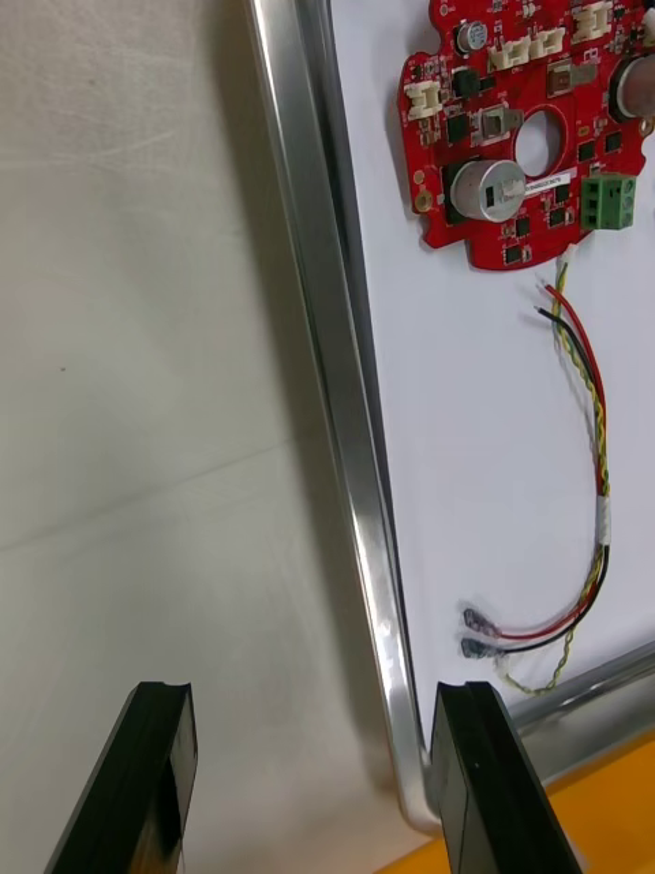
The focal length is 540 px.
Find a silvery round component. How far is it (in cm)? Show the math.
Location: (497, 193)
Opposite edges: (450, 191), (526, 191)
Size in the image = 526 - 450 = 76 px
True size ~ 2.1 cm
Depth = focal length * true size / size in the image = 540 * 2.1 / 76 = 14.9 cm
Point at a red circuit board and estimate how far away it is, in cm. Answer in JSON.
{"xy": [430, 156], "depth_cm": 15.9}
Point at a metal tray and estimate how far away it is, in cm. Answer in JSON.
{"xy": [296, 52], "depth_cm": 13.1}
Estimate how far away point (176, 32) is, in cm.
13.4
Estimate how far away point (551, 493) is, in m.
0.226
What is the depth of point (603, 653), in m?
0.273
